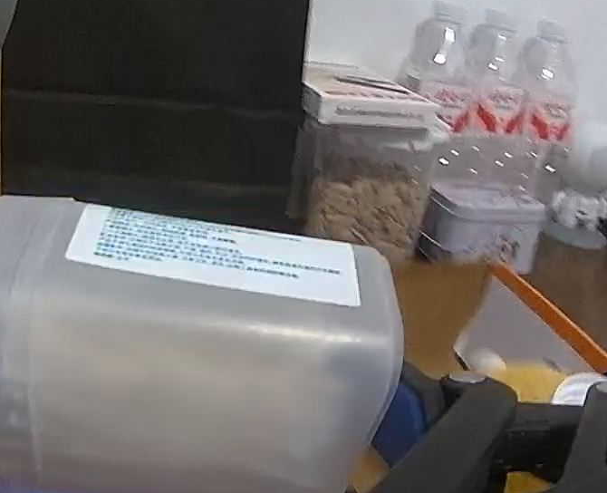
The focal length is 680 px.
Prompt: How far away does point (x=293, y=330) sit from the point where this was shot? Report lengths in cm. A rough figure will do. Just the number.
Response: 12

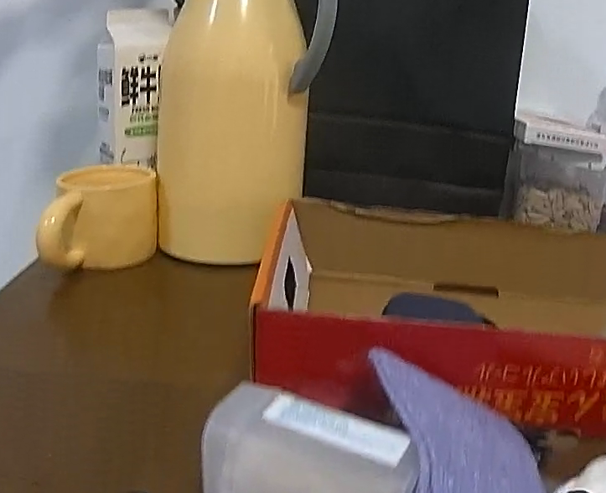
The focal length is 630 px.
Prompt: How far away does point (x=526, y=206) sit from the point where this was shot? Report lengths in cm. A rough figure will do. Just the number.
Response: 67

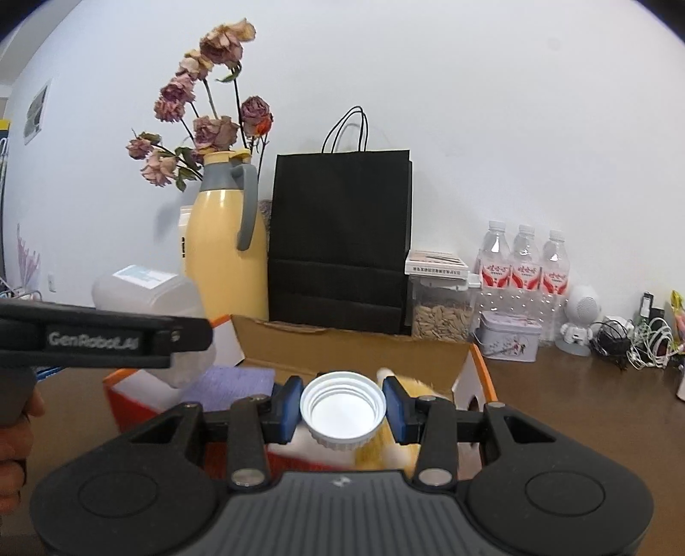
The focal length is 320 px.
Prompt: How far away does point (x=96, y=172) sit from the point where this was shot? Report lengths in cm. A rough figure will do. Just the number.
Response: 83

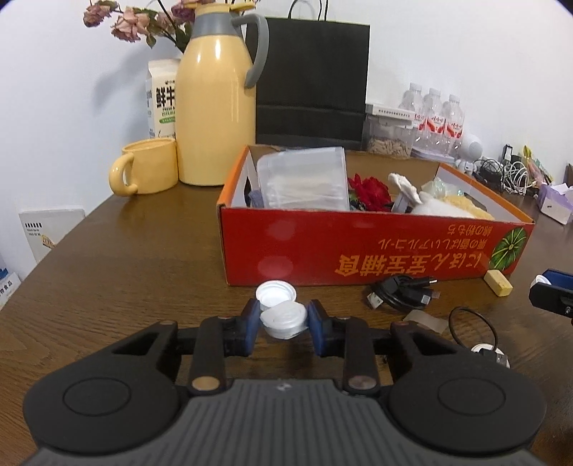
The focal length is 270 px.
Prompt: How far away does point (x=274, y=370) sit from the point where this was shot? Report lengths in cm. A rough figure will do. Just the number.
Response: 15

